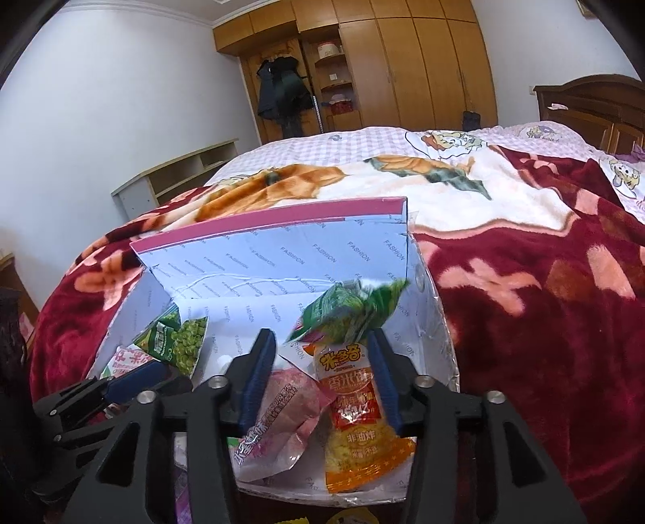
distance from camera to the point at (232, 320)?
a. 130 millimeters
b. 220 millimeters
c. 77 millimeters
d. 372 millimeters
b

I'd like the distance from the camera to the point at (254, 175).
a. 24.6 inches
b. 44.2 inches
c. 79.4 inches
a

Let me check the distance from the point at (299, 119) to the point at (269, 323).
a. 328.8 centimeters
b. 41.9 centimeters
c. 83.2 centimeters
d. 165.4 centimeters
a

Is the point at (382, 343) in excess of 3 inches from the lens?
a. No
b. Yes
b

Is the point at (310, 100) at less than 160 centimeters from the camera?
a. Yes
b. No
b

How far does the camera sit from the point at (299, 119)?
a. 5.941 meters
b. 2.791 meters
b

